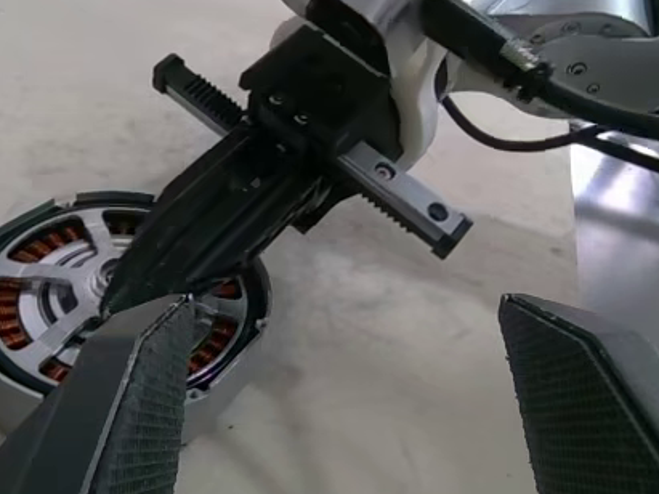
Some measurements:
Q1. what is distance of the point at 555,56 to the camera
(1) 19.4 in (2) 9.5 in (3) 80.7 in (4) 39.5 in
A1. 2

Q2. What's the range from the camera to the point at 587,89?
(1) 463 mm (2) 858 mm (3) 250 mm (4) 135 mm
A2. 3

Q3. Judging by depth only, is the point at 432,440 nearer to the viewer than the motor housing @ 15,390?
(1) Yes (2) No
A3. 2

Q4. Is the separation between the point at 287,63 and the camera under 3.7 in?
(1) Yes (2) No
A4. 2

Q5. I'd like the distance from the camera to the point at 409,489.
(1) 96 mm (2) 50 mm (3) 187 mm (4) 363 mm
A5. 3

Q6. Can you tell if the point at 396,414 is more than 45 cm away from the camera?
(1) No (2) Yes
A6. 1

